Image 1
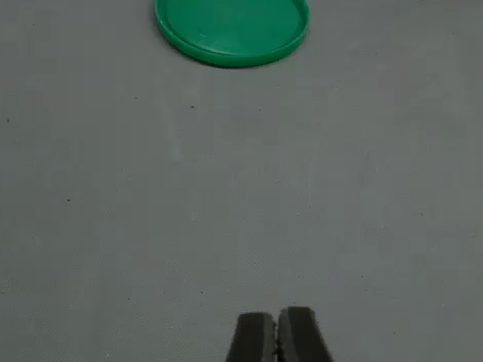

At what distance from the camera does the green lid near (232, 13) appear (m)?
roughly 0.367 m
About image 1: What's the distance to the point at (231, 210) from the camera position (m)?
roughly 0.276 m
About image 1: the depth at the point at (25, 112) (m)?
roughly 0.300 m
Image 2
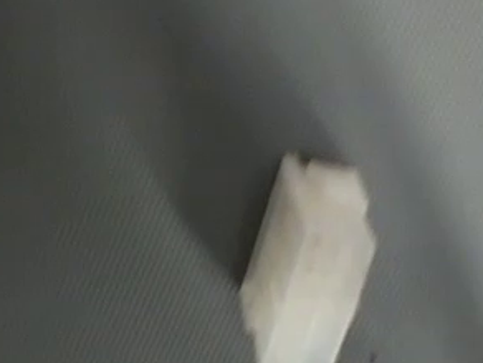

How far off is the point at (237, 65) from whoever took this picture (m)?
roughly 0.157 m
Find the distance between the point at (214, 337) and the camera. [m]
roughly 0.176 m
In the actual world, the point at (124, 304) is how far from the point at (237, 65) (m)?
roughly 0.046 m
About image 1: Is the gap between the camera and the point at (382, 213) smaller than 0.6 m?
yes
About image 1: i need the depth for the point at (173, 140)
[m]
roughly 0.298 m
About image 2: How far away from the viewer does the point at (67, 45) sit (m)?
roughly 0.155 m
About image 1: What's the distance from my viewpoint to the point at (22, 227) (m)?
roughly 0.262 m
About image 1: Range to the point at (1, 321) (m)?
roughly 0.236 m
